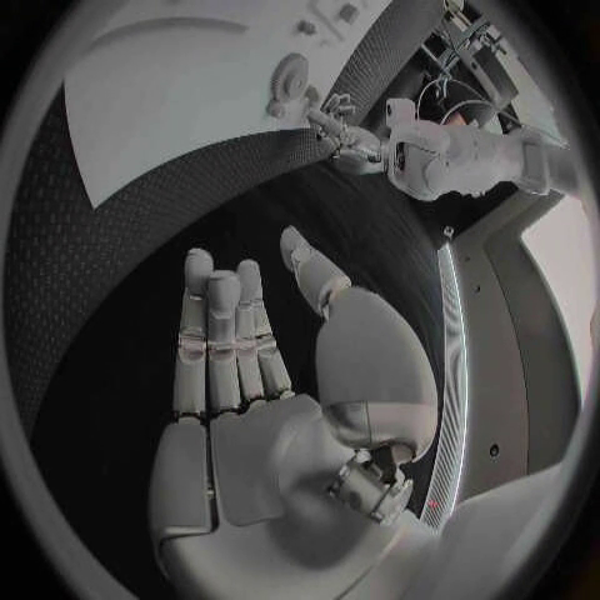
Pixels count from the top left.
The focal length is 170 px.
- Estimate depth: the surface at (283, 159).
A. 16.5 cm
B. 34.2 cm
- B.
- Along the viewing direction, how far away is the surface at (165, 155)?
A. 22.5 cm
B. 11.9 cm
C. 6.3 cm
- B.
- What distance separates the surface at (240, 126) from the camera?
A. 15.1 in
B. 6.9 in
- B.
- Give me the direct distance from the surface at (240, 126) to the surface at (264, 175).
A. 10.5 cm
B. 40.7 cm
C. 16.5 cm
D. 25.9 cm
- C.
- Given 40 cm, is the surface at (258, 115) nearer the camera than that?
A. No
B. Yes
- B.
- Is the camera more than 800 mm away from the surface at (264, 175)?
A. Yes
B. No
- B.
